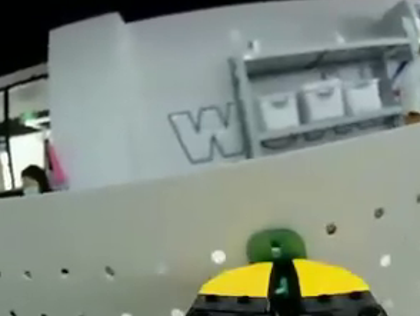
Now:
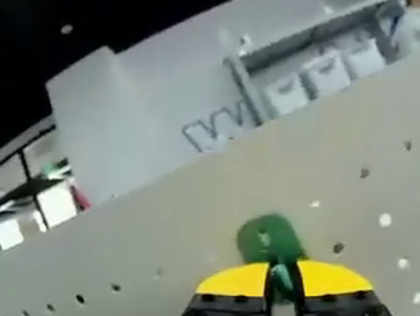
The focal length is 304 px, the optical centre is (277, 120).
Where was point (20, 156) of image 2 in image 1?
[4, 95]
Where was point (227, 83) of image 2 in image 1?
[224, 82]
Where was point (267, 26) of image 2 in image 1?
[278, 38]
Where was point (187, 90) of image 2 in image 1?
[184, 78]
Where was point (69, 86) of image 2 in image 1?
[71, 41]
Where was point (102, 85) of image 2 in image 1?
[104, 49]
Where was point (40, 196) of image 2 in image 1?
[12, 140]
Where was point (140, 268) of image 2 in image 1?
[142, 257]
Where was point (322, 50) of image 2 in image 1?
[324, 76]
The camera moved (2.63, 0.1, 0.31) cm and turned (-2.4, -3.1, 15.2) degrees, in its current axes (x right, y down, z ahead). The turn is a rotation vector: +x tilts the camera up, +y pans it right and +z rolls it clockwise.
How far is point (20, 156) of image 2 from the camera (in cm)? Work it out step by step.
In image 1: (4, 95)
Lens distortion: too large to triangulate
Depth by eye ≈ 276.5 cm
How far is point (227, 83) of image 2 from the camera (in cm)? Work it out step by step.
In image 1: (224, 82)
Lens distortion: small
Corrected for the turn = (224, 82) rotated by (2.4, 3.1, -15.2) degrees = (231, 83)
Disparity in x = 231 − 227 = 4 px, too small to triangulate
Depth by eye ≈ 260.3 cm
